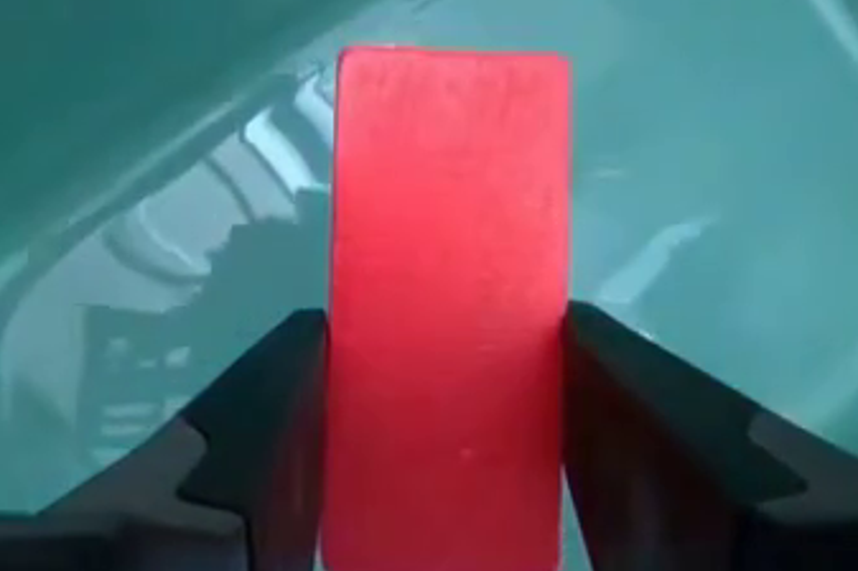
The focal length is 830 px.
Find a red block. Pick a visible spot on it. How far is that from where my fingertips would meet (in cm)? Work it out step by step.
Where the fingertips would meet: pixel (442, 339), depth: about 10.9 cm
Red block: pixel (451, 118), depth: about 9.0 cm
Ahead = object depth - fingertip depth = 9.0 - 10.9 = -1.9 cm
Right of the fingertips: about -0.1 cm
Down from the fingertips: about -2.7 cm
Straight-line distance = sqrt(ahead^2 + right^2 + down^2) = sqrt((-1.9)^2 + (-0.1)^2 + (-2.7)^2) = 3.3 cm
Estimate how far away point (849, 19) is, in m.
0.207
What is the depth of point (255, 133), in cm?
19.1
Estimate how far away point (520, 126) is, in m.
0.091
